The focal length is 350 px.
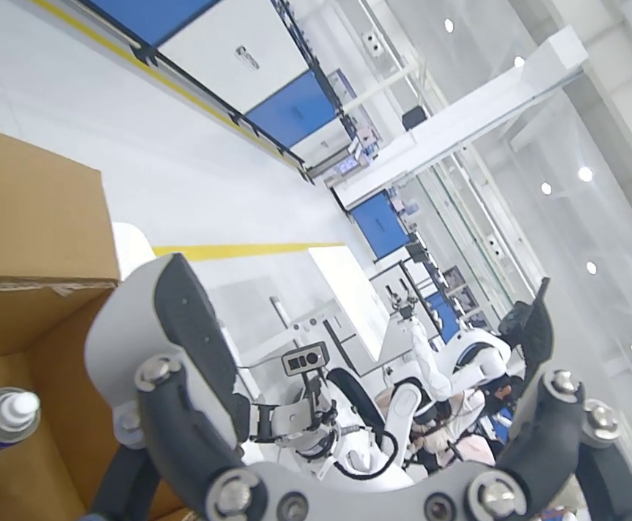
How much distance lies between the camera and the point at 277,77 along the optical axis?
3.70m

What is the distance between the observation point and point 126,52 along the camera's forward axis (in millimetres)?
2682

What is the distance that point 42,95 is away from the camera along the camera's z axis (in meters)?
1.67

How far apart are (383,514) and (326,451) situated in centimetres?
48.3

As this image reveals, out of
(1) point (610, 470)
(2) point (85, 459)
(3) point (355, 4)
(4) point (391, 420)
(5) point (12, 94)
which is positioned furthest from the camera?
(3) point (355, 4)

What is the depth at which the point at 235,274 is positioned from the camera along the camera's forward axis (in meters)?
2.40

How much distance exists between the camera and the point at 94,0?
225.9 cm

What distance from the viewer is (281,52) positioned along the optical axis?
336.6 centimetres

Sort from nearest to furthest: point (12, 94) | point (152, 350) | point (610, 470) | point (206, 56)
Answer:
point (610, 470) < point (152, 350) < point (12, 94) < point (206, 56)

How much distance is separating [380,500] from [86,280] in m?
0.36

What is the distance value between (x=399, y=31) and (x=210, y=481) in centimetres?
773.0

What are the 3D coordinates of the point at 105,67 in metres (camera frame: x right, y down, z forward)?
(-1.308, -1.196, 2.302)

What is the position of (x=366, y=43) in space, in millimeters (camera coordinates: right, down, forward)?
(876, -3805, 6008)

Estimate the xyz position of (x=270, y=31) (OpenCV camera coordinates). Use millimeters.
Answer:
(-394, -1988, 3069)

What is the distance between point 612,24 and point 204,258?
20.032ft

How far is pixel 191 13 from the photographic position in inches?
102.91

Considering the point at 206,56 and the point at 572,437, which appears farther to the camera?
the point at 206,56

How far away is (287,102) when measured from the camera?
13.729ft

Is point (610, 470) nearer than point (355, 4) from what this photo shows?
Yes

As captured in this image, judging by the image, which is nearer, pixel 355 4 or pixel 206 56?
pixel 206 56

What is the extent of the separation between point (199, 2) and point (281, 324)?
2.37 metres

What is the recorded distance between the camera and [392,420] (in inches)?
72.09

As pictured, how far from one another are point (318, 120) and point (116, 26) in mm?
2803
